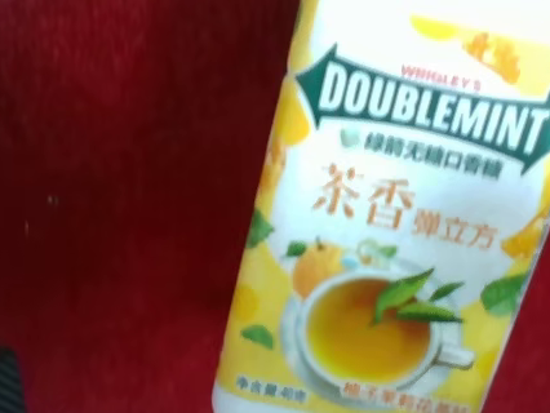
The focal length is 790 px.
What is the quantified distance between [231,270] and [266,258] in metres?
0.045

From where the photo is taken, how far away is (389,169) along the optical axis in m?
0.106

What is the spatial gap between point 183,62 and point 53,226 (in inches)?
1.65

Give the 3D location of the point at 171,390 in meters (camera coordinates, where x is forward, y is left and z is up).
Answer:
(0.167, 0.022, -0.038)

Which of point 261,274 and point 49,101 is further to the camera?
point 49,101

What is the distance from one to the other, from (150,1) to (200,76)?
1.5cm

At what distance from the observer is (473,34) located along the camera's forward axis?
0.328ft

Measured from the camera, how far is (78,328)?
164mm

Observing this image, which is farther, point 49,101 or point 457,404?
point 49,101

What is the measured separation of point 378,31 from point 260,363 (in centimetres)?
5.1

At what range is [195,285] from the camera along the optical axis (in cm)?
15.8

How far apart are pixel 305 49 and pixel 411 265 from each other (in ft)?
0.109

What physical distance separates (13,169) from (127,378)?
0.160 feet

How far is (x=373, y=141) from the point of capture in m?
0.105

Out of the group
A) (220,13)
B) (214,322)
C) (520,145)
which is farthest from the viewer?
(214,322)

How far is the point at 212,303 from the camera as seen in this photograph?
0.522ft

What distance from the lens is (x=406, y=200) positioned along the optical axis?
0.107 metres

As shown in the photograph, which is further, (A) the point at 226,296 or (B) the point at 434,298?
(A) the point at 226,296

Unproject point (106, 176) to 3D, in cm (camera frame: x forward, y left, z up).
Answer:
(15.2, 3.2, 0.6)

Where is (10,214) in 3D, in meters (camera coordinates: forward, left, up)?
(0.156, 0.051, -0.002)

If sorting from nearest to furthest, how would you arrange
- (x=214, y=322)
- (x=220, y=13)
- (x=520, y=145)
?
(x=520, y=145), (x=220, y=13), (x=214, y=322)

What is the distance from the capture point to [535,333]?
15.5 cm

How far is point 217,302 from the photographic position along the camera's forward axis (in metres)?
0.159
